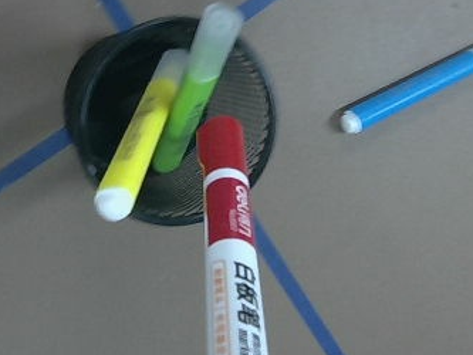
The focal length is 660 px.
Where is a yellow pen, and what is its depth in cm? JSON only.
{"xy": [115, 198], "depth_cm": 25.4}
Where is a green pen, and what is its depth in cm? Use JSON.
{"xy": [222, 20], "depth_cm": 25.5}
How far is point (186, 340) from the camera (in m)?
0.41
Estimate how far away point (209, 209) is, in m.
0.20
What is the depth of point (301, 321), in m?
0.43
